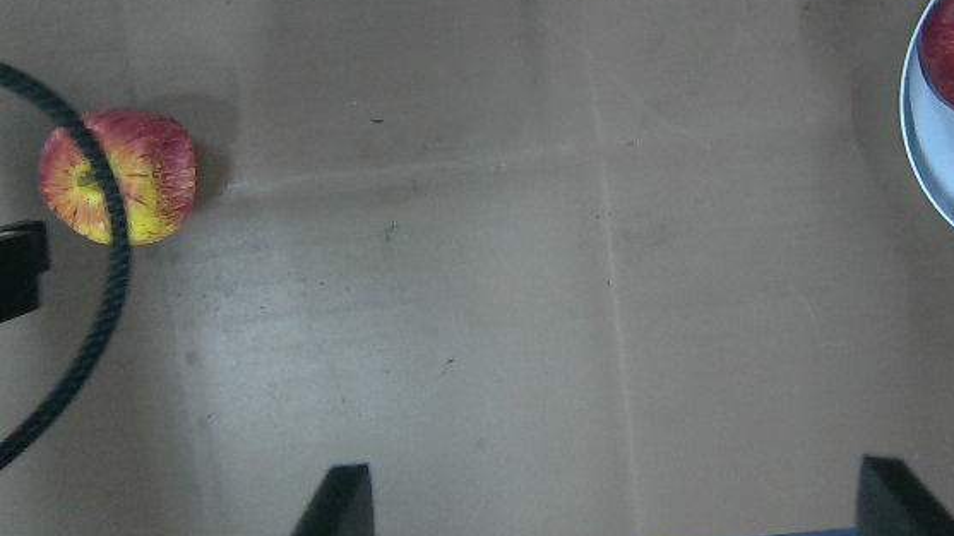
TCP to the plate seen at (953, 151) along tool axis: 26.7 cm
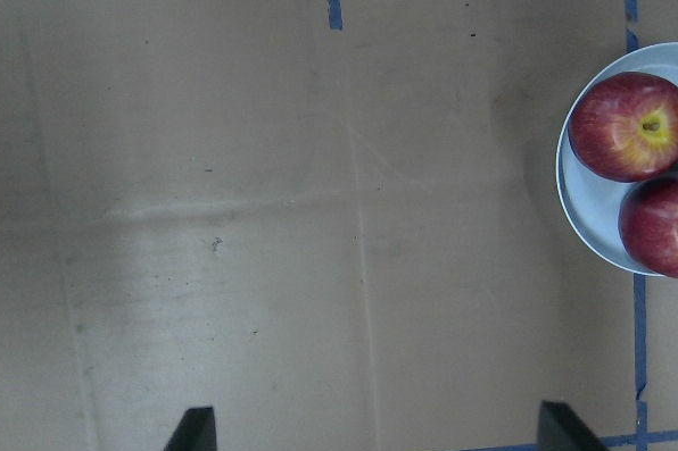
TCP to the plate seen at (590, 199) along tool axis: 27.0 cm
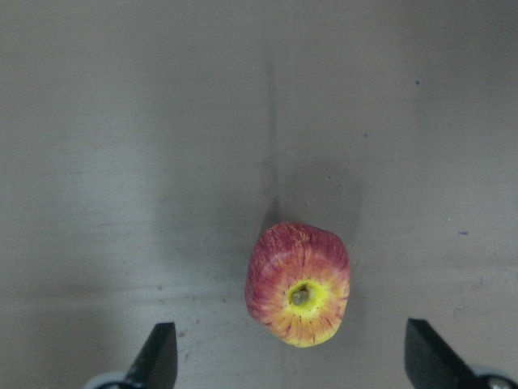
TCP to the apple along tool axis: 4.3 cm
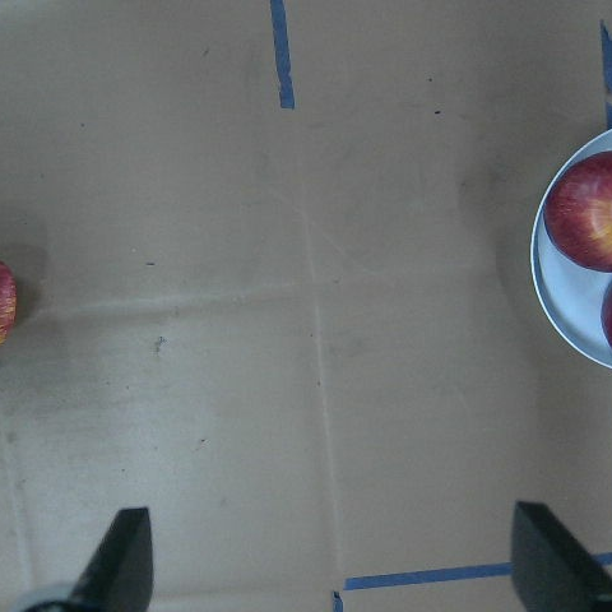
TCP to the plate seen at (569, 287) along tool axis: 27.7 cm
